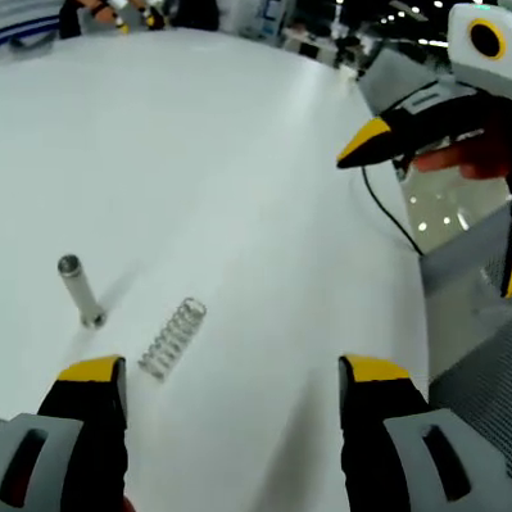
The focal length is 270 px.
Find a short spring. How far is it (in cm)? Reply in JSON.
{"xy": [159, 359], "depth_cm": 13.8}
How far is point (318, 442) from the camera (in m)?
0.118
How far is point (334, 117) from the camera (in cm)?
49.8
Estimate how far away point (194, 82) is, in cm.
46.1
